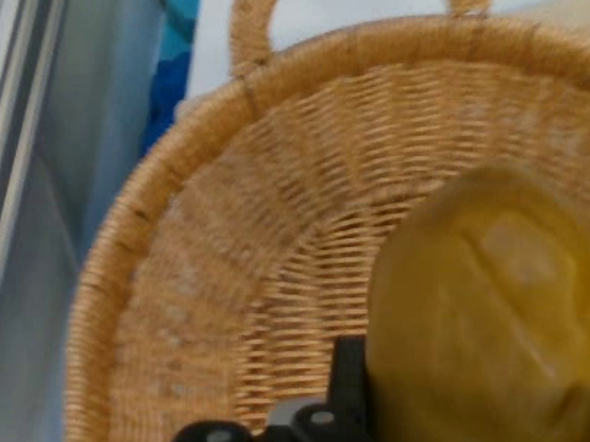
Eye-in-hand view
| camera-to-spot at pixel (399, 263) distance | 164 mm |
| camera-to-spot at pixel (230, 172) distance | 389 mm |
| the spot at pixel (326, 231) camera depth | 407 mm |
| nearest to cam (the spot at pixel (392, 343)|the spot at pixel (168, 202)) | the spot at pixel (392, 343) |
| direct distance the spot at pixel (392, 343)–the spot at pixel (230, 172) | 237 mm |
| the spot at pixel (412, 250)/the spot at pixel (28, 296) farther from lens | the spot at pixel (28, 296) |
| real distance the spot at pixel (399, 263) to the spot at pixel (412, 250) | 4 mm |
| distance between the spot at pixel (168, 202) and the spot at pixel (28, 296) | 303 mm |
